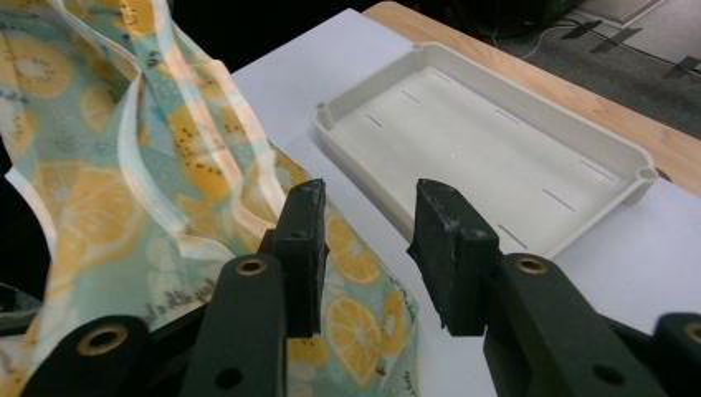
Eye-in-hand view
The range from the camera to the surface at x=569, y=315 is 2.3 inches.
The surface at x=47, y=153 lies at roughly 7.9 inches from the camera.
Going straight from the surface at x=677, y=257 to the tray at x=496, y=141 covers 7.6 inches.
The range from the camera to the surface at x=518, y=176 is 15.0 inches.
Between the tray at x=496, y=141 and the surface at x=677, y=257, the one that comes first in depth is the surface at x=677, y=257.
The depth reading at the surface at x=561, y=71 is 53.5 inches.
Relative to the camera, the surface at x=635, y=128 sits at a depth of 16.2 inches.
